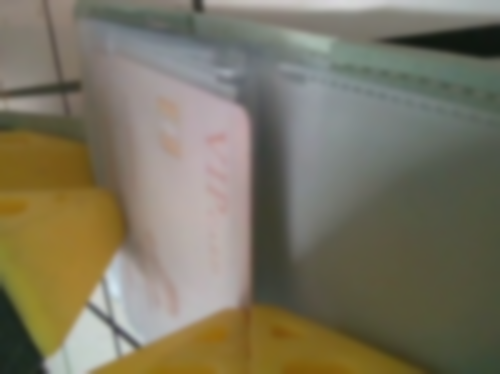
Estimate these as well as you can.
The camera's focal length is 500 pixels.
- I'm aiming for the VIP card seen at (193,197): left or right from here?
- Left.
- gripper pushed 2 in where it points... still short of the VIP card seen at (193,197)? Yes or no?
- No.
